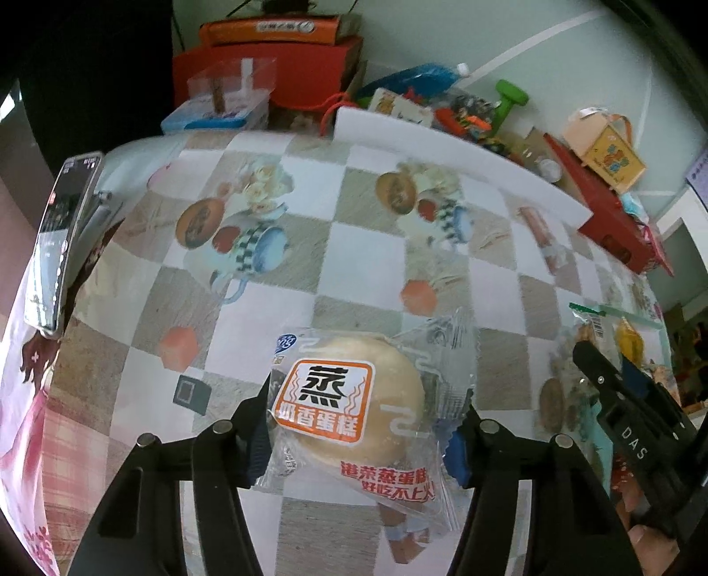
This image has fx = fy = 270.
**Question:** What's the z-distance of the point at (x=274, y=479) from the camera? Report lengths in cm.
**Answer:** 12.9cm.

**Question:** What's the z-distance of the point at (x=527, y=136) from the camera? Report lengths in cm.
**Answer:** 44.7cm.

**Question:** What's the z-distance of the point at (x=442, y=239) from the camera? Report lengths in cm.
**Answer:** 22.6cm.

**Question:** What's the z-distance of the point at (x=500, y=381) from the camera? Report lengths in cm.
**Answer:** 18.1cm.

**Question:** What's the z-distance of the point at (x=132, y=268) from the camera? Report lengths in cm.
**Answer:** 15.7cm.

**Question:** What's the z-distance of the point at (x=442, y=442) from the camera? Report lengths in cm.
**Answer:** 8.2cm.

